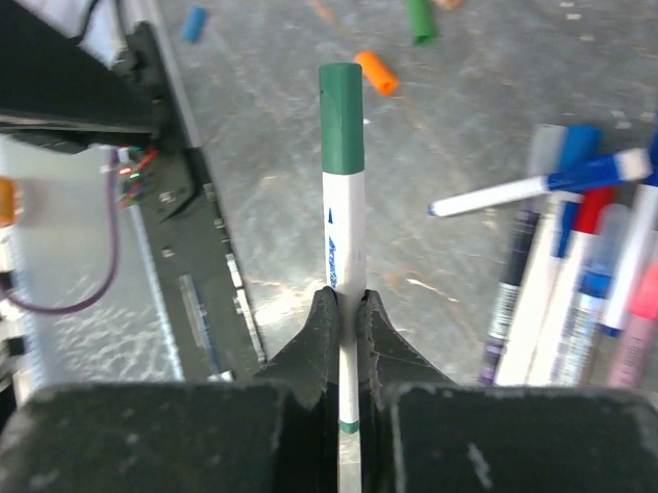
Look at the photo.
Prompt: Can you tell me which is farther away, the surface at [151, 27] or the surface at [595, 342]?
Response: the surface at [151, 27]

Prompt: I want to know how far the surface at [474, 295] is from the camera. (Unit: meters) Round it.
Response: 0.25 meters

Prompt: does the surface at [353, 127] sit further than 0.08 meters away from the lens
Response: yes

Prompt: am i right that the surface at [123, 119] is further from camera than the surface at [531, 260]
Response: no

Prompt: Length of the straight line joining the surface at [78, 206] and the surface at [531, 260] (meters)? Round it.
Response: 0.55 meters

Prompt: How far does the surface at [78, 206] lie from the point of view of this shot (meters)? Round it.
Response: 0.58 meters

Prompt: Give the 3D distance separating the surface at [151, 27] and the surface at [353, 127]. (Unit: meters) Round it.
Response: 0.42 meters

